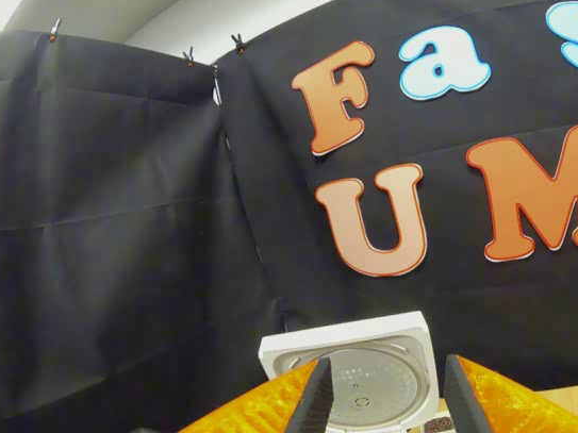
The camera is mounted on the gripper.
Work out which of the spot at pixel (232, 306) and the spot at pixel (466, 138) is closer to the camera.
=> The spot at pixel (466, 138)
Work out which of the spot at pixel (245, 32) and the spot at pixel (359, 266) is closer to the camera.
=> The spot at pixel (359, 266)
Work out which of the spot at pixel (263, 0) and the spot at pixel (143, 118) is closer to the camera.
=> The spot at pixel (143, 118)
Give me the range from the camera to the spot at pixel (134, 116).
=> About 94.1 cm
How distant is the spot at pixel (245, 32) from the spot at pixel (143, 118)?
=> About 67.4 cm
